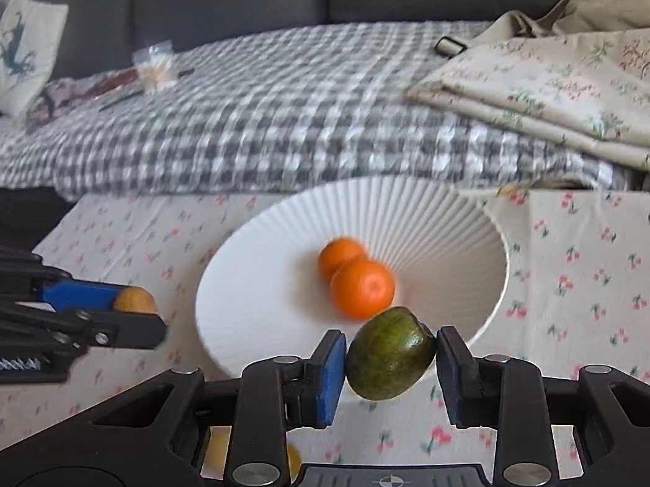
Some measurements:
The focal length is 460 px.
For a robot that picked up the green fruit seen at (393, 349), which way would it carry it to reach the white ribbed plate seen at (262, 302), left or right in the frame?
(a) right
(b) left
(b)
If the robot picked up the green fruit seen at (393, 349) and carried it to the white ribbed plate seen at (262, 302), would that object end up farther from the camera or closer to it than where it started?
(a) closer
(b) farther
(b)
Can you confirm whether the green fruit seen at (393, 349) is wider than 7 cm?
(a) No
(b) Yes
(a)
